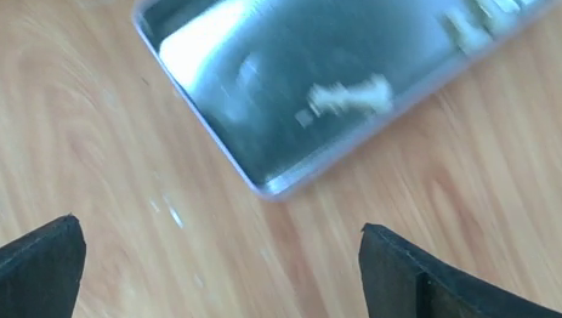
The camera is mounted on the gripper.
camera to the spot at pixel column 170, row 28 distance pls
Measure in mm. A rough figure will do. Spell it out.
two hundred ninety-six millimetres
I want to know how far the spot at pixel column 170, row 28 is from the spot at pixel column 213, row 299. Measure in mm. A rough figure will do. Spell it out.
one hundred fifty-seven millimetres
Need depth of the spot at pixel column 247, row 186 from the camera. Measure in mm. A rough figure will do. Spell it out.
two hundred ninety-eight millimetres
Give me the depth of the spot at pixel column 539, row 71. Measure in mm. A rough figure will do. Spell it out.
three hundred fifteen millimetres
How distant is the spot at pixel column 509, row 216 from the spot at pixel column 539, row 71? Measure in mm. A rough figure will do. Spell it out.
eighty-seven millimetres
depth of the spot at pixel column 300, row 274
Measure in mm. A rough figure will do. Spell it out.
two hundred ninety-nine millimetres
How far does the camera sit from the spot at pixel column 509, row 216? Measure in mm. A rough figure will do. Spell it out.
three hundred eleven millimetres
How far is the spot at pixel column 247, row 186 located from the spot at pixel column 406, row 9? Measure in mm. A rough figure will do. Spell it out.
one hundred thirty-seven millimetres
